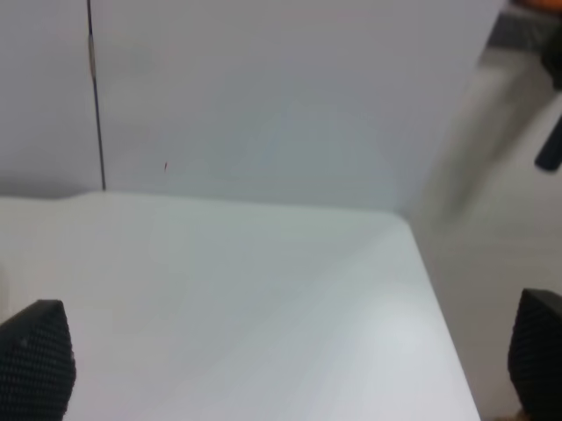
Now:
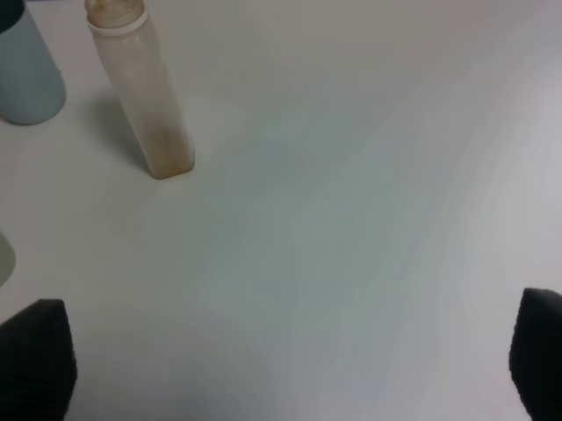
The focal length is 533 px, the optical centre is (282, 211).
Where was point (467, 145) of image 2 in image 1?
[315, 387]
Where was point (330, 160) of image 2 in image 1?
[183, 401]
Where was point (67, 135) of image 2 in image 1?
out of view
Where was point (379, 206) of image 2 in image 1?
out of view
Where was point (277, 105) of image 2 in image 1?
[136, 331]
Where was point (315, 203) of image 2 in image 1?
out of view
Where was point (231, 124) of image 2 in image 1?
[83, 352]
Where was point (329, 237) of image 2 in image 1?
out of view
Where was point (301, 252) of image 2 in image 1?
out of view
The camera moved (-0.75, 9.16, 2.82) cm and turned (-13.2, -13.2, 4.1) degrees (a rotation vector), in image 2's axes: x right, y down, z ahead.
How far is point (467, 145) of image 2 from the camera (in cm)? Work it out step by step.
Match in image 1: (315, 387)
Lens distortion: small
With the camera's turn undone = (315, 387) rotated by (13.2, 13.2, -4.1) degrees = (446, 255)
Parallax in y = 255 − 145 = 110 px
Pixels from centre = 255 − 211 = 44 px
Depth = (focal length × move down − pixels from centre × move ahead) ÷ parallax = (533 × 9.16 − 44 × 2.82) ÷ 110 = (4882.28 − 124.08) ÷ 110 = 4758.2 ÷ 110 = 43.3 cm
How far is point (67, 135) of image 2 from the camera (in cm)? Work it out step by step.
Match in image 1: out of view, so can't triangulate
Estimated depth ≈ 47.4 cm
